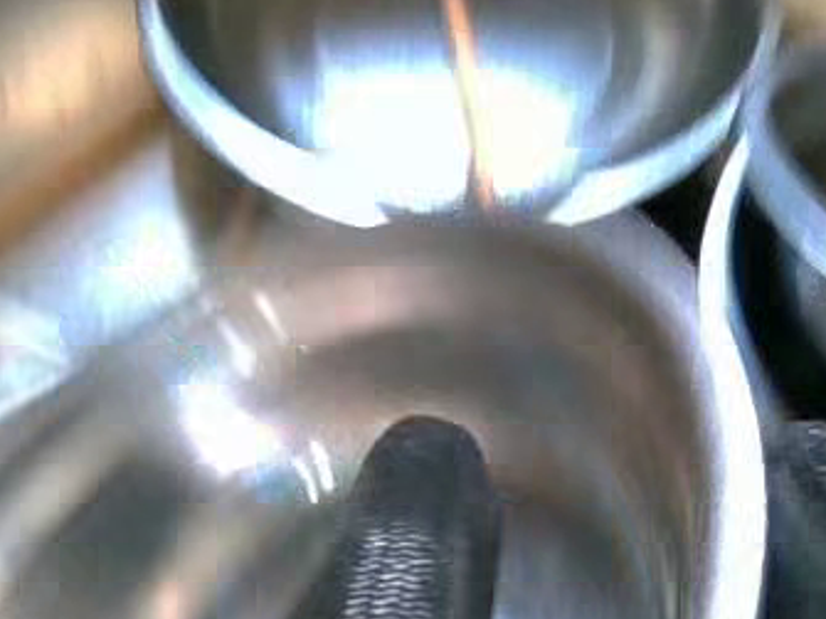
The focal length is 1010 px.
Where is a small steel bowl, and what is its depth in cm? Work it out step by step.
Location: (299, 50)
Endpoints: (141, 21), (770, 7)
Size in pixels = sqrt((770 - 141)^2 + (21 - 7)^2) = 629 px
Actual size: about 17.9 cm
Distance from the camera = focal length * actual size / size in pixels = 1010 * 17.9 / 629 = 28.7 cm
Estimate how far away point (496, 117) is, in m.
0.291
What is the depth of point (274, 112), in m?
0.289
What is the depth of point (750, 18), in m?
0.290
